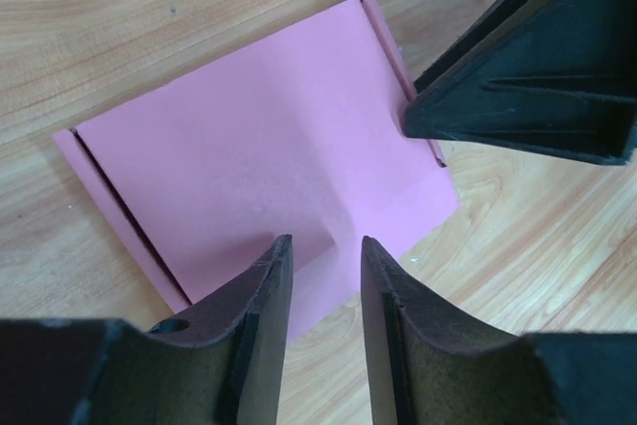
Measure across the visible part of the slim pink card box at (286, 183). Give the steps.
Real span ≈ 11.4 cm
Edges: (132, 254), (399, 132)
Span in the image = √((399 - 132)² + (254 - 132)²) = 294 px
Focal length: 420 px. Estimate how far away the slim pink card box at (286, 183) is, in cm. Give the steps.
Distance from the camera = focal length · real span / span in the image = 420 · 11.4 / 294 = 16.3 cm
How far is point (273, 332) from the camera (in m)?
0.095
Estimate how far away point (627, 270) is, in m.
0.294
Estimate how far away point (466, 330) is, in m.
0.073
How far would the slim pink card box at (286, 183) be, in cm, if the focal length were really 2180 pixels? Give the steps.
Distance from the camera = focal length · real span / span in the image = 2180 · 11.4 / 294 = 84.5 cm
